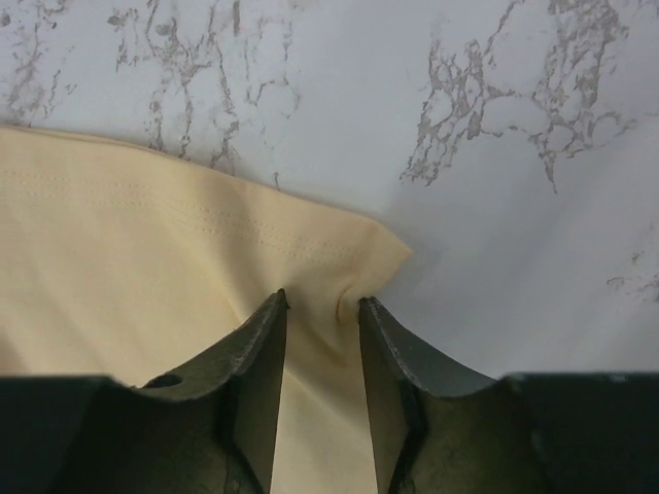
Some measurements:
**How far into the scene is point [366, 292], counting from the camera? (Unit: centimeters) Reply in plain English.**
From where the picture was taken, point [366, 292] is about 14.9 cm away.

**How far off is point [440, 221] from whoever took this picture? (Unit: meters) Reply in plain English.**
The depth of point [440, 221] is 0.148 m.

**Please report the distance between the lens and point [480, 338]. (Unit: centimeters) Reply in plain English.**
Along the camera's viewing axis, point [480, 338] is 15.5 cm out.

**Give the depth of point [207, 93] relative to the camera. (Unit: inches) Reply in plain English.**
From where the picture was taken, point [207, 93] is about 5.6 in away.

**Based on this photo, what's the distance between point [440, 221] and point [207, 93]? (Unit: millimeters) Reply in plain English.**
The distance from point [440, 221] to point [207, 93] is 96 mm.

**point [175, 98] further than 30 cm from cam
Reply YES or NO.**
NO

